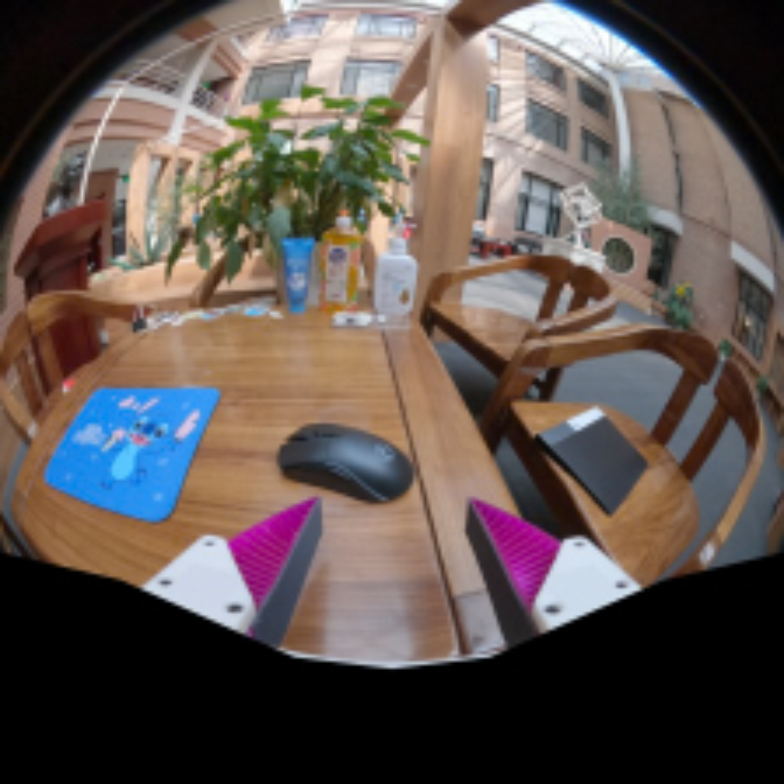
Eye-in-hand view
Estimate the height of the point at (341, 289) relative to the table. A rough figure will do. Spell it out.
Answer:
Five centimetres
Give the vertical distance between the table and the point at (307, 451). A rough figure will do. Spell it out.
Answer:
Three centimetres
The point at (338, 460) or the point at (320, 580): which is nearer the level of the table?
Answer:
The point at (320, 580)
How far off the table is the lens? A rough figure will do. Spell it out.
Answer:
Twenty-two centimetres
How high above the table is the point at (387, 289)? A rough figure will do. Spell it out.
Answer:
Six centimetres
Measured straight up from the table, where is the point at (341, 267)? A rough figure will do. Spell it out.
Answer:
Ten centimetres
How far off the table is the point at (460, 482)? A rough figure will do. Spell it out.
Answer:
Zero centimetres
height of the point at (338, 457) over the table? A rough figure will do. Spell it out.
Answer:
Three centimetres
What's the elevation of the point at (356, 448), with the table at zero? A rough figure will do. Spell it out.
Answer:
Three centimetres
